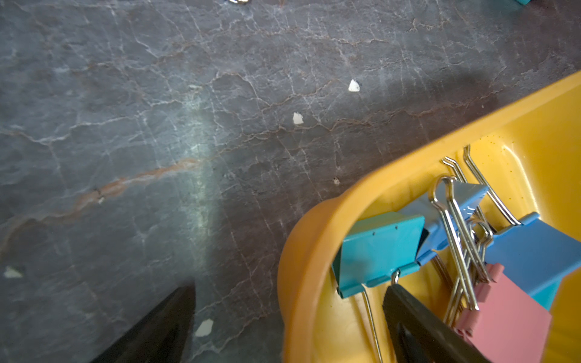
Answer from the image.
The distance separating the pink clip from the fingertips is 123 millimeters.
